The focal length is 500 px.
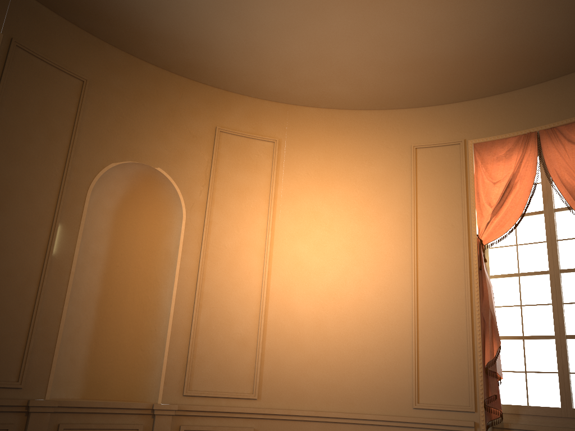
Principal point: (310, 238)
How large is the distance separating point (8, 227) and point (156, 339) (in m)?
1.65

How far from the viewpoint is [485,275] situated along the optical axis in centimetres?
484

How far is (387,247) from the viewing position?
17.5 ft

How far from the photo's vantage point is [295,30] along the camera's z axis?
4621 millimetres

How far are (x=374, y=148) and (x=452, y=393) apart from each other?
275cm

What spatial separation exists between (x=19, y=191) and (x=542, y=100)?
4993 mm

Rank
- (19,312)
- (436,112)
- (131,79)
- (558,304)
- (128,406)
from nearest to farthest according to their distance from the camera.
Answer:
(19,312), (128,406), (558,304), (131,79), (436,112)

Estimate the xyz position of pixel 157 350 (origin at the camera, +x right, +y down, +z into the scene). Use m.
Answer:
(-1.47, 1.08, 4.78)

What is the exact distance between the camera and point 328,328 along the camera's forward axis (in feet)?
16.8

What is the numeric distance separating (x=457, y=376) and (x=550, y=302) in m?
1.13

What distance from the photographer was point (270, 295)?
16.9ft

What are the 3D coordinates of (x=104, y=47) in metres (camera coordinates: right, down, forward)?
(-2.03, -1.88, 4.91)

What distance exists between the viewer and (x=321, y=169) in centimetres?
563

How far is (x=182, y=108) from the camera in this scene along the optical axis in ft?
17.5

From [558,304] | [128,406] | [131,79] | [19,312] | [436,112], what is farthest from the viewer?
[436,112]

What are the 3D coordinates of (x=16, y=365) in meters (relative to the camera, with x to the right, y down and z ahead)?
(-2.31, 1.00, 3.90)

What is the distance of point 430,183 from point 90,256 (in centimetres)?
358

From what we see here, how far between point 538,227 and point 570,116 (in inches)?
44.2

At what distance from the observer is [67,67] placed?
4.59m

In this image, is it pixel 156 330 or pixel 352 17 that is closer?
pixel 352 17

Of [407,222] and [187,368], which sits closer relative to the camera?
[187,368]

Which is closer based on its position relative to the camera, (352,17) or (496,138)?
(352,17)

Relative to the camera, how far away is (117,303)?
495cm
